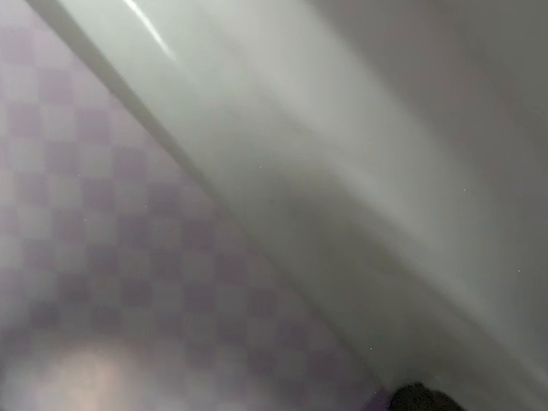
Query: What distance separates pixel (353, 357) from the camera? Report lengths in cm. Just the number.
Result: 10.9
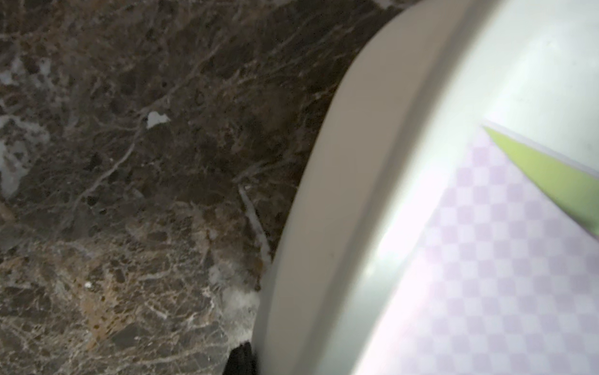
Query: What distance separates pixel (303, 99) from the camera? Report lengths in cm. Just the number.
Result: 12.5
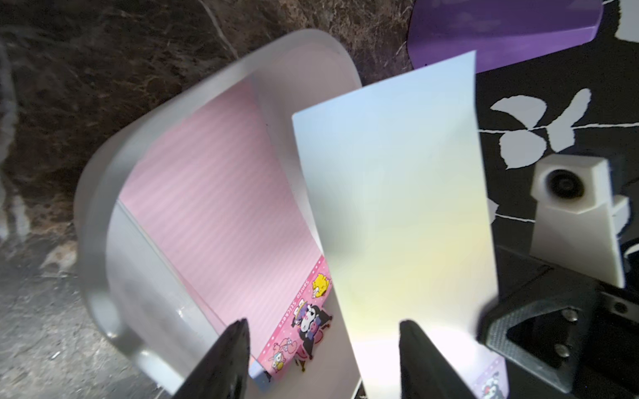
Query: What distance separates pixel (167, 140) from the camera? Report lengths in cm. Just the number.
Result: 14.1
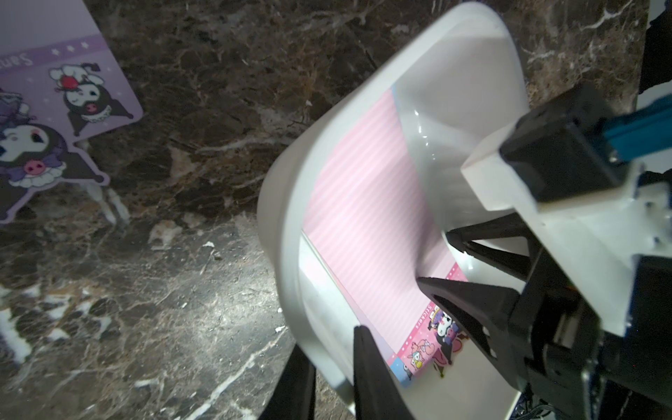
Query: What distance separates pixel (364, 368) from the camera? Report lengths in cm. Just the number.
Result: 7.1
